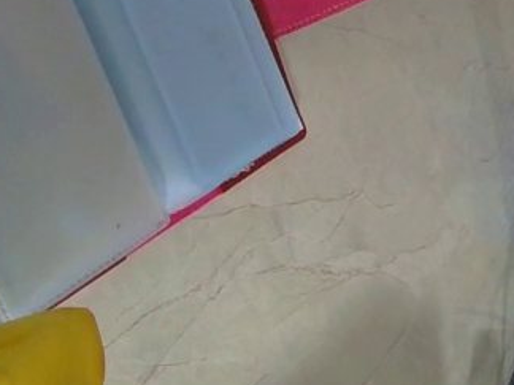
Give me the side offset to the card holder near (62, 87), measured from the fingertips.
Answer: Left: 7.6 cm.
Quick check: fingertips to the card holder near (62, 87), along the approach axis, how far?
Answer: Roughly 7.9 cm.
